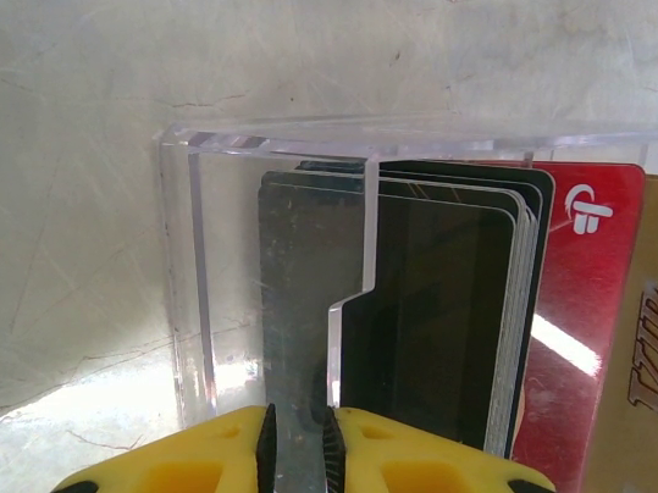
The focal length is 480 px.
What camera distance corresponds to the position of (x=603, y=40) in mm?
194

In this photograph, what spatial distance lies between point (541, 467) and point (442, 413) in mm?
37

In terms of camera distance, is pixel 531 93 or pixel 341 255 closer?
pixel 341 255

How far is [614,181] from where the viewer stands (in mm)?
98

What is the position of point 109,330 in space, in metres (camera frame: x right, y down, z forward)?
(-0.047, 0.018, 0.100)

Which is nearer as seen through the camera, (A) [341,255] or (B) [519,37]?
(A) [341,255]

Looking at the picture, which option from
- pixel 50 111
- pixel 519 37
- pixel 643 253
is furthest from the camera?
pixel 519 37

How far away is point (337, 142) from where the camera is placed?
12.5 centimetres

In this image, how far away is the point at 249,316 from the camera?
0.395 feet

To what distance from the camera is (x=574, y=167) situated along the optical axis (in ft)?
0.320

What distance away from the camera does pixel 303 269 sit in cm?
10.3

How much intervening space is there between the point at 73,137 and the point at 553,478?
131mm

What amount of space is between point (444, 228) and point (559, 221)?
0.088 feet

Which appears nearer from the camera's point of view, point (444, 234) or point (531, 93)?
point (444, 234)

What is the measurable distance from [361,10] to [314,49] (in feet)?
0.058

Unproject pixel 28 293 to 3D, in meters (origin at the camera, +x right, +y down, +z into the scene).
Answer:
(-0.058, 0.009, 0.089)

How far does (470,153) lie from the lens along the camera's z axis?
0.160 m

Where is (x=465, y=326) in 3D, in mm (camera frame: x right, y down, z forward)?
(26, 15, 92)

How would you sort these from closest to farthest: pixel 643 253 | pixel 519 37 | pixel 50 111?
pixel 50 111 < pixel 643 253 < pixel 519 37

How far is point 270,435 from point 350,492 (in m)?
0.023

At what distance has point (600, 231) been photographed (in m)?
0.101

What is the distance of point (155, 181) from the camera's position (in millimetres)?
99

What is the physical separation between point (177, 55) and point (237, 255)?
46mm
